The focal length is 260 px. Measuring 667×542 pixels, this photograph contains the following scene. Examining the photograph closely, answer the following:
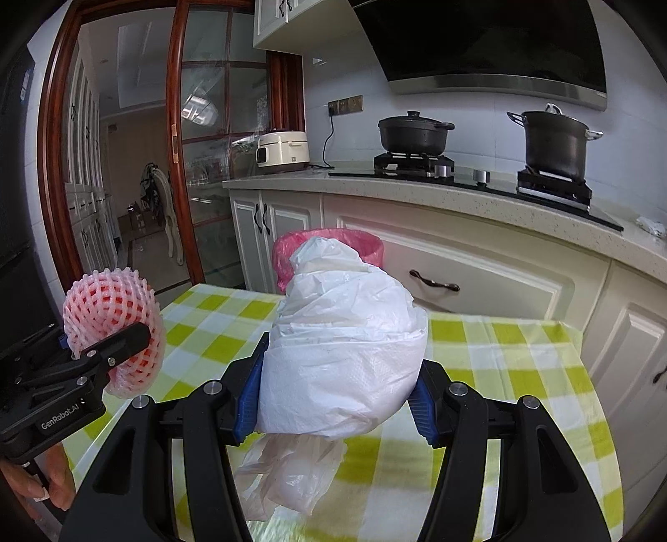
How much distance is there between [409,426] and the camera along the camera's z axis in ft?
0.781

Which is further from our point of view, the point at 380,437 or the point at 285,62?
the point at 285,62

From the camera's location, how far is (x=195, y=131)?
112.8 cm

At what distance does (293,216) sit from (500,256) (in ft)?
2.225

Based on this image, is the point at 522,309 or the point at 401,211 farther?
the point at 401,211

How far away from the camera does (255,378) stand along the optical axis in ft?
0.285

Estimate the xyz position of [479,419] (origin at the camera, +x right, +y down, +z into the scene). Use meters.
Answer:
(0.042, 0.042, 0.057)

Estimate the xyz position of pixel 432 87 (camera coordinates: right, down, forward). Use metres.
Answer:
(0.391, -0.759, 0.780)

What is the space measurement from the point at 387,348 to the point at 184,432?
0.067 metres

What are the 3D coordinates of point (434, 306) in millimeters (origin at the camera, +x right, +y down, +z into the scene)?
(236, 72, 578)

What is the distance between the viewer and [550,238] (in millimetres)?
323

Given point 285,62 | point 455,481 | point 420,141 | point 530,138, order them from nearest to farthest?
1. point 455,481
2. point 530,138
3. point 420,141
4. point 285,62

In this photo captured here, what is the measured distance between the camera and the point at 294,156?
1.229m

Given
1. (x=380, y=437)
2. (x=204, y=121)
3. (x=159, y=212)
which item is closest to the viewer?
(x=380, y=437)

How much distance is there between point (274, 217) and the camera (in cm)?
97.8

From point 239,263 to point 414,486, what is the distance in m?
1.648

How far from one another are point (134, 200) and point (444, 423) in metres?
5.705

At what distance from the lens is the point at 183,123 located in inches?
41.67

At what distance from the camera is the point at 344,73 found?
1.096 m

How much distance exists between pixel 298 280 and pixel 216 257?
5.192 feet

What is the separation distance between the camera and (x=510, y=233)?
38.5 centimetres

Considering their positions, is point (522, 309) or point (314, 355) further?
point (522, 309)

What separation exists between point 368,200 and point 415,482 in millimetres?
573
